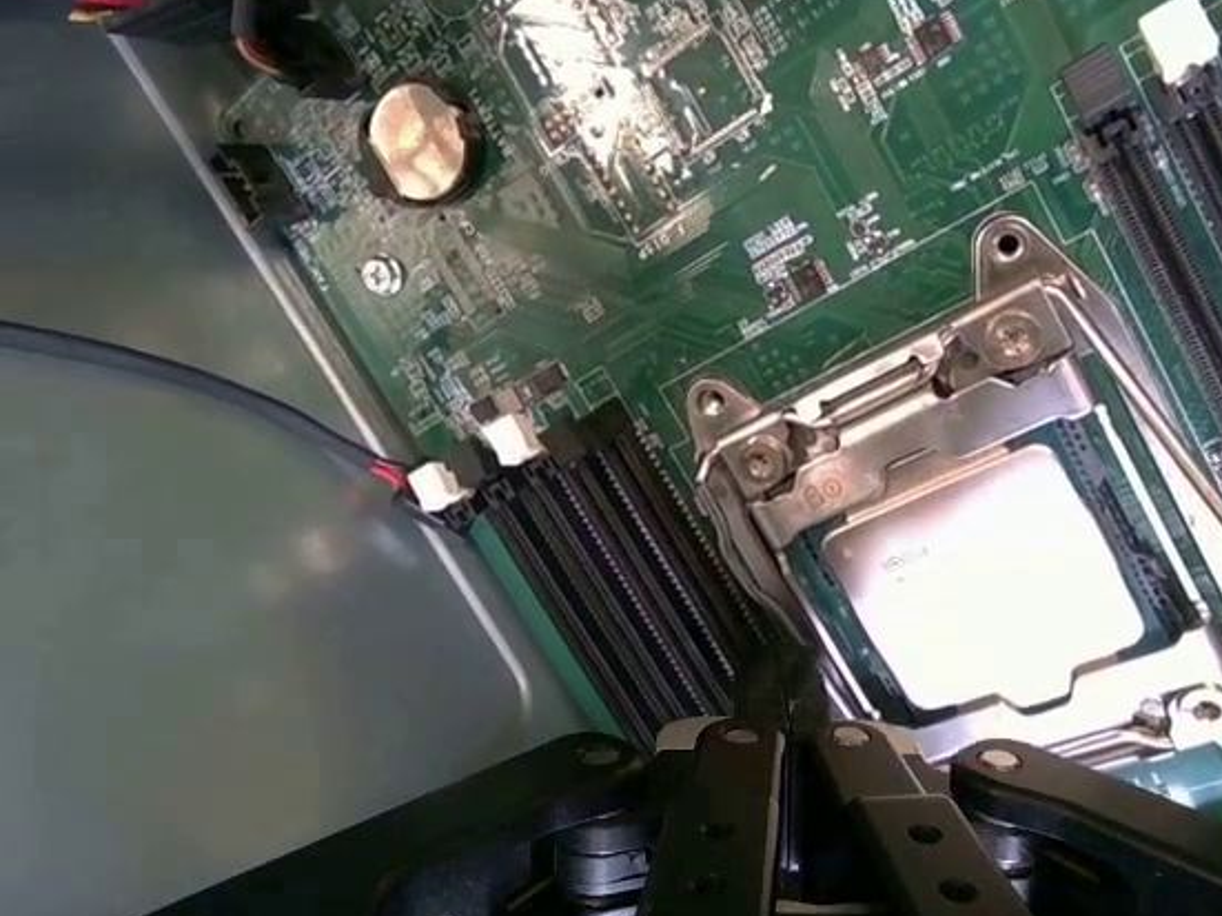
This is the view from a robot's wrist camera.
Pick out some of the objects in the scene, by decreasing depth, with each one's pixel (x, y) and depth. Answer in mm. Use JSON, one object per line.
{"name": "black cable connector", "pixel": [262, 196], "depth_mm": 164}
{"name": "black cable connector", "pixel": [311, 58], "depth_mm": 149}

